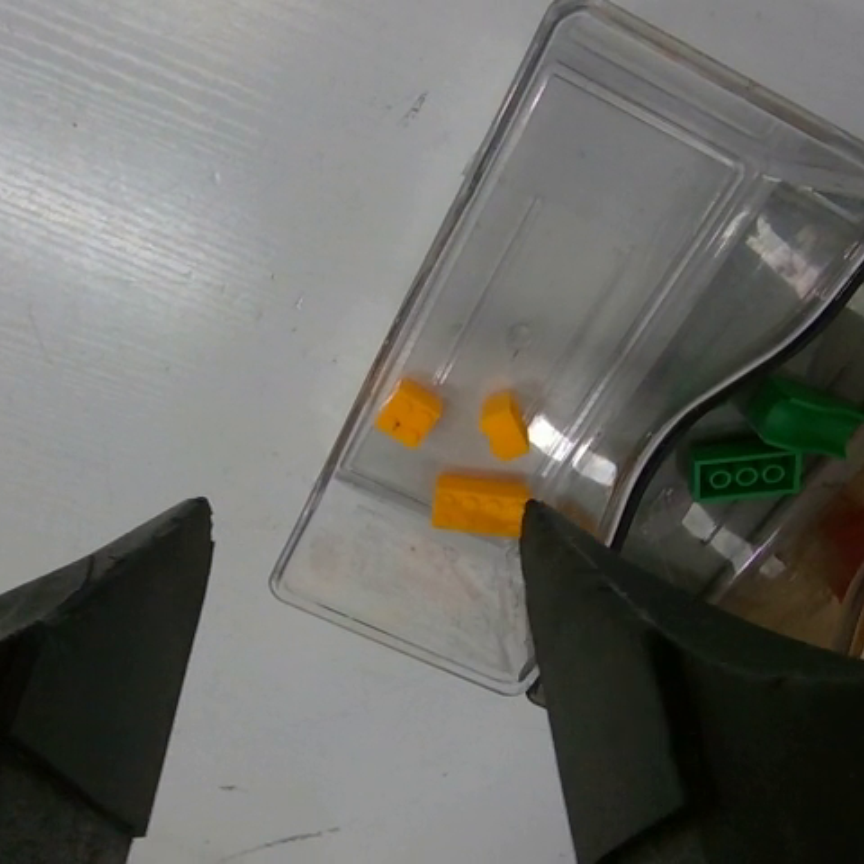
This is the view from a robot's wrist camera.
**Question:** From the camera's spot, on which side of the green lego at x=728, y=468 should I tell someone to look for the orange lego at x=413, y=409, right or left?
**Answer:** Left.

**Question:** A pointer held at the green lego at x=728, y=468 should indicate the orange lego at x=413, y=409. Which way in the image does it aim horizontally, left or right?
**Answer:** Left.

